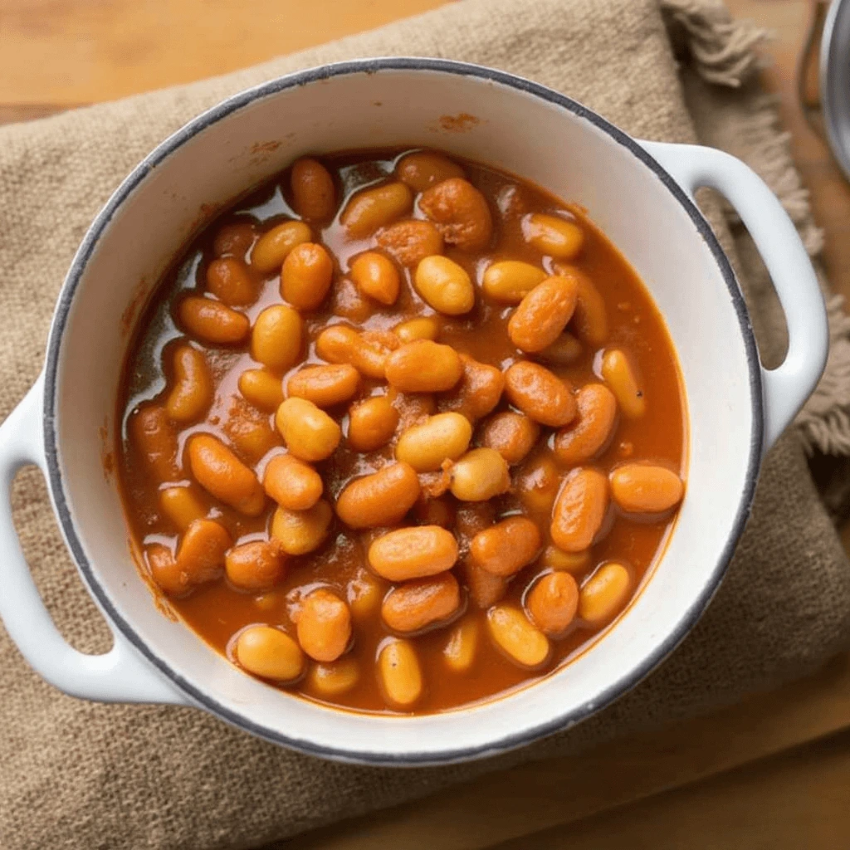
* **the pot rim width across (inches):** 6
* **depth at the baked bean at (x=413, y=553) (inches):** 14
* **lens-to-pot rim distance (inches):** 14
* **depth reading for the pot handle at (x=778, y=263) (inches):** 14
